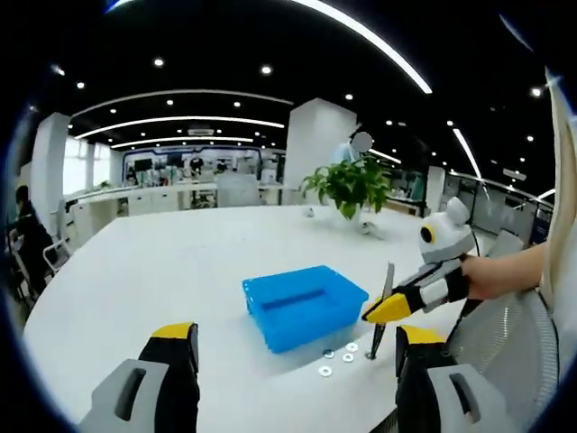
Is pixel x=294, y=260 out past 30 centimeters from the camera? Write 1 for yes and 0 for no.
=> 1
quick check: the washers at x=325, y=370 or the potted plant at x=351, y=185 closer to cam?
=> washers
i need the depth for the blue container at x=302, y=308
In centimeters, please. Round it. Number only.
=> 31
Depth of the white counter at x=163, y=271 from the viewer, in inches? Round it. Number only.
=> 14
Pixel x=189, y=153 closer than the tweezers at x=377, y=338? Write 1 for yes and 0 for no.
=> 0
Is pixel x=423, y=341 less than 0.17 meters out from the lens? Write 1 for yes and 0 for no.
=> 1
